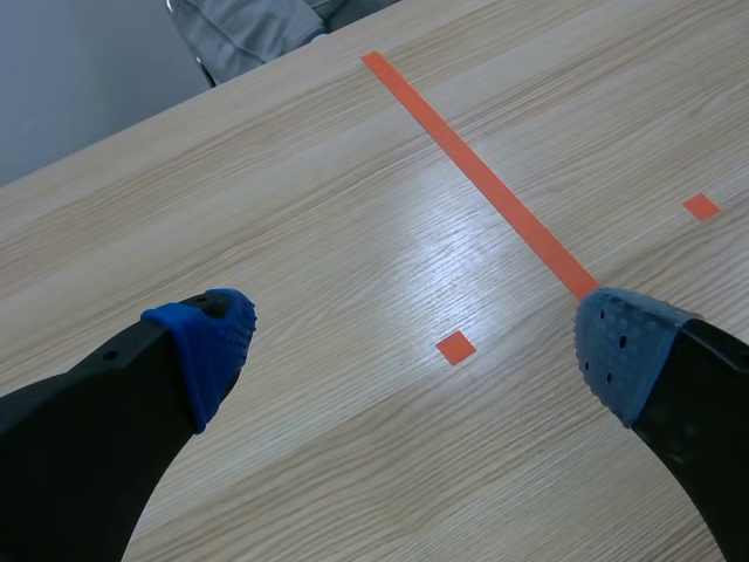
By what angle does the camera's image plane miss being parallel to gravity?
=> 59 deg
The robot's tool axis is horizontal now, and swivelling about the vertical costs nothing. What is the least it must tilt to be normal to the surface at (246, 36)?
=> 54 deg
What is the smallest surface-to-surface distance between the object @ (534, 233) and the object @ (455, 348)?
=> 0.082 metres
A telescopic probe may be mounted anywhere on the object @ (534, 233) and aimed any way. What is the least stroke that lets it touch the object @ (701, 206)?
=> 0.096 metres
